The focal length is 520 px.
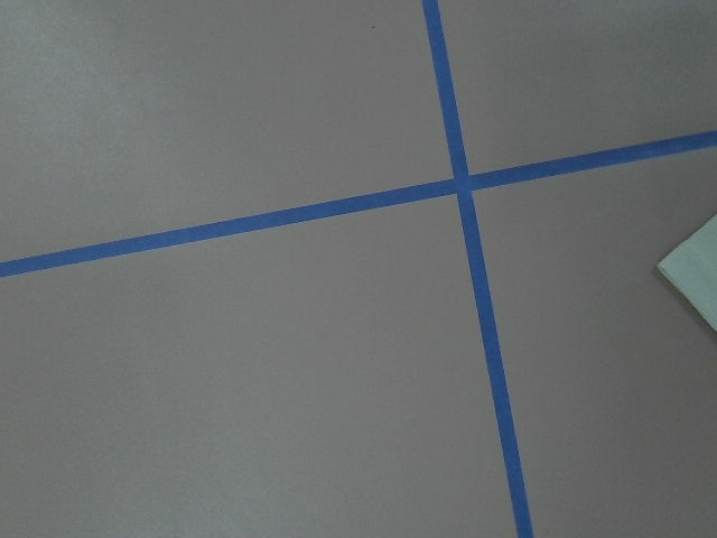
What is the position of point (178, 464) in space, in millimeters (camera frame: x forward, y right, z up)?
(349, -121, -129)

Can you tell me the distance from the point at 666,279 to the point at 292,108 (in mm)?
264

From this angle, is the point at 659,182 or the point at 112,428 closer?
the point at 659,182

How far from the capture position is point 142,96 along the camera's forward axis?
0.353m

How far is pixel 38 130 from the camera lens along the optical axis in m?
0.357

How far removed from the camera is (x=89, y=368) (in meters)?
0.354

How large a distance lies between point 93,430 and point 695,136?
0.438 metres

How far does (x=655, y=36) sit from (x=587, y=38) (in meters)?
0.043

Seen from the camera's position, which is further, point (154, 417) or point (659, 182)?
point (154, 417)

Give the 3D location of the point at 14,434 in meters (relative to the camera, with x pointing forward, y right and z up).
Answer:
(0.357, -0.238, -0.112)

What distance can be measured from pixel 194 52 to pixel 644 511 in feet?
1.372

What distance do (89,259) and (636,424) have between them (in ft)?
1.230

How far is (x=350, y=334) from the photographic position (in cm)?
34.2

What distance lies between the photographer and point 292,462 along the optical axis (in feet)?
1.128

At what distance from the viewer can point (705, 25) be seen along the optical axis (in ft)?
1.073

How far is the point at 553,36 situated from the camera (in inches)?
13.14

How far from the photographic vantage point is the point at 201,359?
1.143 feet

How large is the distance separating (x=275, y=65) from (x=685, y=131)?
267 mm

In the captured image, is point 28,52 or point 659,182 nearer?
point 659,182

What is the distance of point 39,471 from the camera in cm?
35.6

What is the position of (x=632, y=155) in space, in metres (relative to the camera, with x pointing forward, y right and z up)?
(0.330, 0.173, 0.074)
